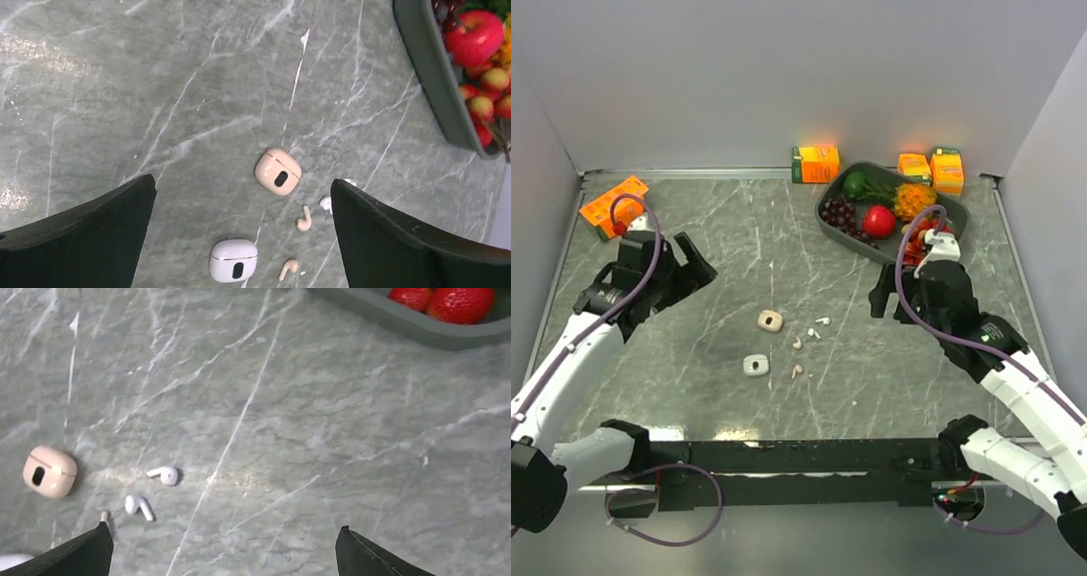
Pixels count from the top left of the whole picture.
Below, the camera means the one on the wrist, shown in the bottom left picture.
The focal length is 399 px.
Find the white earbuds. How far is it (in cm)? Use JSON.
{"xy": [165, 474], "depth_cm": 35.5}
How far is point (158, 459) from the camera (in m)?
0.373
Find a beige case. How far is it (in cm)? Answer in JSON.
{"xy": [49, 471], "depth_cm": 37.4}
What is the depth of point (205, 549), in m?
0.351
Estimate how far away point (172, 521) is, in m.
0.362
